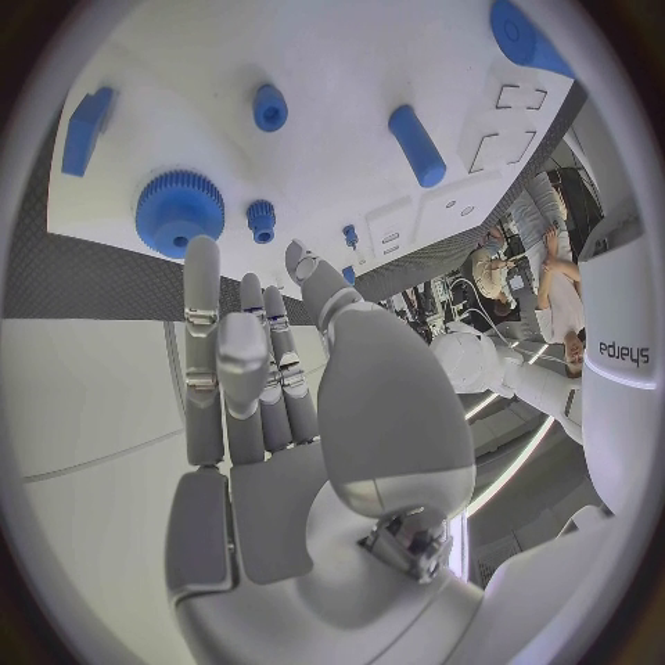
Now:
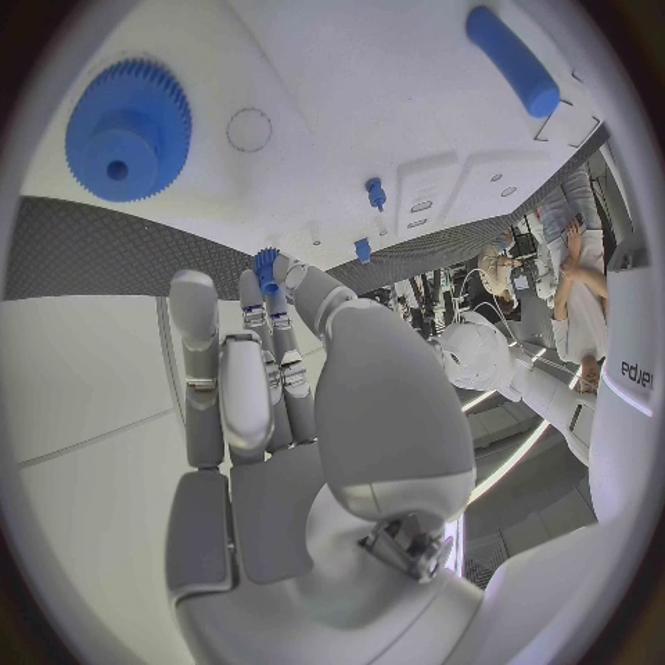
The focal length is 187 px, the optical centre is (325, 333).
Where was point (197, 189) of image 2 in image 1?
[223, 245]
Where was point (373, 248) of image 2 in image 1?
[357, 273]
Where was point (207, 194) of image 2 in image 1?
[230, 248]
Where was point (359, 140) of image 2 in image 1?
[333, 205]
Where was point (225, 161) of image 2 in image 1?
[243, 229]
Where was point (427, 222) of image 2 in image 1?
[399, 247]
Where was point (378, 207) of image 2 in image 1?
[353, 246]
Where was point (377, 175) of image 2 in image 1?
[350, 223]
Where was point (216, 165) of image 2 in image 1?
[238, 231]
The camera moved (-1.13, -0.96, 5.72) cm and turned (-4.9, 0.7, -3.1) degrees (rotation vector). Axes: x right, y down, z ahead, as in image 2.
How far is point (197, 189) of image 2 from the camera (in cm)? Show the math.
Match in image 1: (223, 245)
Lens distortion: too large to triangulate
Depth by eye ≈ 9.2 cm
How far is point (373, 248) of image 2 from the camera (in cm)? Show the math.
Match in image 1: (357, 273)
Lens distortion: too large to triangulate
Depth by eye ≈ 28.6 cm
